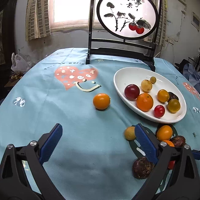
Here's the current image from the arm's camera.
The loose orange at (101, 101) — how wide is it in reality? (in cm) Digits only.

3.9

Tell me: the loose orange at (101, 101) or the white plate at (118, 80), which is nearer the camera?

loose orange

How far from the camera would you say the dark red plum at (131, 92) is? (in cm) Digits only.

21.9

